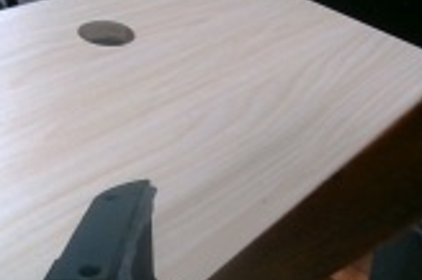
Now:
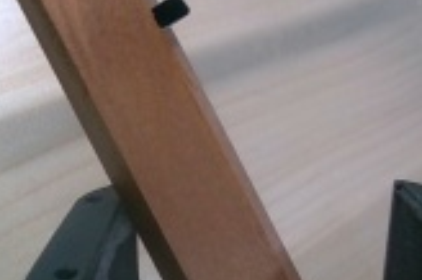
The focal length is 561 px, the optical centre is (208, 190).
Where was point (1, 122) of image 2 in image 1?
out of view
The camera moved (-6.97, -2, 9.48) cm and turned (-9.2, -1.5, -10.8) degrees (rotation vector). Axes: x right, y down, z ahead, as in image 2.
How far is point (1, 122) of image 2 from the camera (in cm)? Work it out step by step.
In image 1: out of view, so can't triangulate
Estimated depth: about 19.1 cm
